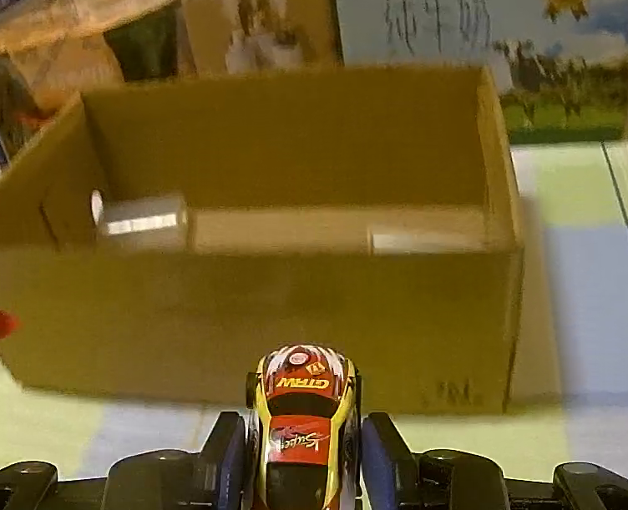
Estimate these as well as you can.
**Question:** Point (219, 233) — depth?
**Answer:** I'd say 51.5 centimetres.

**Question:** Along the viewing direction, how far away is point (327, 270)?
**Answer:** Maybe 28.6 centimetres.

**Question:** the depth at point (67, 325)?
**Answer:** Approximately 34.5 centimetres.

**Question:** Estimate the camera's range to point (438, 440).
**Answer:** The camera is 33.9 centimetres from point (438, 440).

